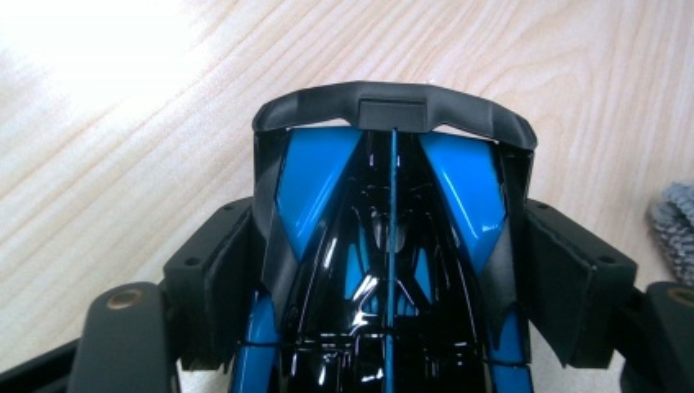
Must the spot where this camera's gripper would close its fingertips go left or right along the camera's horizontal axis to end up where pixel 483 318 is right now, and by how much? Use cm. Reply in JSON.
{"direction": "right", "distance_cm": 1.7}

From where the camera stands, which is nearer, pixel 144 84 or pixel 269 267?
pixel 269 267

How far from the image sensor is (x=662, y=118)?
0.130 meters

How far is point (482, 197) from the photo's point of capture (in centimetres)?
7.5

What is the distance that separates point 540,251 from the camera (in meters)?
0.074

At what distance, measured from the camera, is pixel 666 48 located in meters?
0.144

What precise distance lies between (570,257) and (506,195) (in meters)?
0.017

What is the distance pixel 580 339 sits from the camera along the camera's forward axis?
6.5cm

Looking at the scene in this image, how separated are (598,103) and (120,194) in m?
0.172

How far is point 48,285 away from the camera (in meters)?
0.102

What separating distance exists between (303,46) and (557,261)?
0.118m

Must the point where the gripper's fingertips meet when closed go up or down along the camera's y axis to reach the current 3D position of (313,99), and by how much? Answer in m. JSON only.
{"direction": "up", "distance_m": 0.029}

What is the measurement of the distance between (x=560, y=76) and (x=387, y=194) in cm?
10.7

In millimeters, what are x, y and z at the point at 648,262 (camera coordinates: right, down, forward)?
(92, 20, 107)

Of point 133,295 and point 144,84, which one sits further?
point 144,84

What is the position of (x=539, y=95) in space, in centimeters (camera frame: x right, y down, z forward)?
(7.3, -3.8, 13.3)

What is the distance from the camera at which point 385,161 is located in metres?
0.078

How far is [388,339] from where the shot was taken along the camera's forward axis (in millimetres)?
69

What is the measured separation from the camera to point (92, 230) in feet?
0.358

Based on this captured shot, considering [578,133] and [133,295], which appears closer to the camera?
[133,295]

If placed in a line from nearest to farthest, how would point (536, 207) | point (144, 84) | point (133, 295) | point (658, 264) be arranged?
point (133, 295) → point (536, 207) → point (658, 264) → point (144, 84)

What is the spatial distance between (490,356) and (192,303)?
5.7cm

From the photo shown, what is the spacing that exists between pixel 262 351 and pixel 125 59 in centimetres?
12.9

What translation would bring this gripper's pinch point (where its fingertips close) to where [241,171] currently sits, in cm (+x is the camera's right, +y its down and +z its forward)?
(-4.5, -1.6, 0.5)

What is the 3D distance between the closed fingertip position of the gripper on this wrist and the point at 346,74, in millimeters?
60

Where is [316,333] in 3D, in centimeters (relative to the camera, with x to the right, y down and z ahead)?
(-0.6, 2.7, 7.0)

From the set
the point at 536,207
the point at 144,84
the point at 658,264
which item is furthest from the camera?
the point at 144,84
